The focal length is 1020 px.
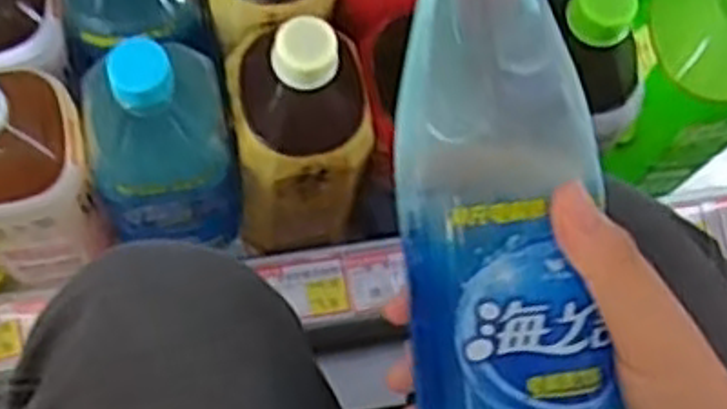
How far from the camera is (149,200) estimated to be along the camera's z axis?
0.54m

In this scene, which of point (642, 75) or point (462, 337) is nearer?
point (462, 337)

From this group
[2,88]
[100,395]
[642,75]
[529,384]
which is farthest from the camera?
[642,75]

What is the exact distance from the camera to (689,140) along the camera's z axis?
0.61 meters

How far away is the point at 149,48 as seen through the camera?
48.3 cm

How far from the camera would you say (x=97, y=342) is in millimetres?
352

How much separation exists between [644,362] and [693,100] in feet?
1.00

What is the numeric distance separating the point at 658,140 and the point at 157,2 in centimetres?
30.1

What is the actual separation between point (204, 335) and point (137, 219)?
8.96 inches

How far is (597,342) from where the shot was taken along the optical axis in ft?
1.04

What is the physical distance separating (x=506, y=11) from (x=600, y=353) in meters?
0.11

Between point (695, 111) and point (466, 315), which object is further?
point (695, 111)

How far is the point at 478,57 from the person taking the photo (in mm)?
323

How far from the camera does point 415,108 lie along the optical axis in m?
0.33

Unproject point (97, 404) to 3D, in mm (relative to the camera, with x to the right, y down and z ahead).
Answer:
(-91, 69, 341)

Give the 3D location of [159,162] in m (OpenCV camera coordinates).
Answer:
(-0.107, -0.022, 0.525)

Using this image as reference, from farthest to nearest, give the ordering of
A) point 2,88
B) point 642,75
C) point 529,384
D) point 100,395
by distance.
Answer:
1. point 642,75
2. point 2,88
3. point 100,395
4. point 529,384

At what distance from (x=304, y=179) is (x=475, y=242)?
260 mm

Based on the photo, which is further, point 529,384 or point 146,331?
point 146,331

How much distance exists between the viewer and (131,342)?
34.7 centimetres

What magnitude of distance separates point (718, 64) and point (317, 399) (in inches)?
12.22

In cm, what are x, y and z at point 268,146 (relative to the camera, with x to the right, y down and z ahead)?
(-5.0, -3.1, 53.5)

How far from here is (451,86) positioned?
12.76 inches
